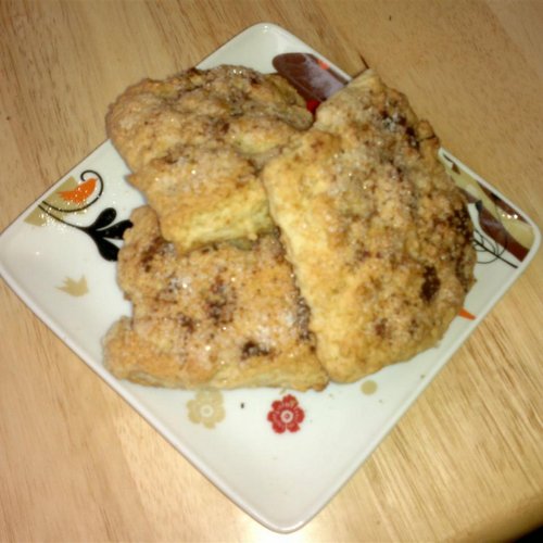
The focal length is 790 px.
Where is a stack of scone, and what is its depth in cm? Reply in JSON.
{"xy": [280, 232], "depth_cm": 31.9}
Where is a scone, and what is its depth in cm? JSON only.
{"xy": [370, 229], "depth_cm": 31.8}
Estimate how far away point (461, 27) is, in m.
0.450
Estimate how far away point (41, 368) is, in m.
0.362
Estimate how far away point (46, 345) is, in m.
0.366
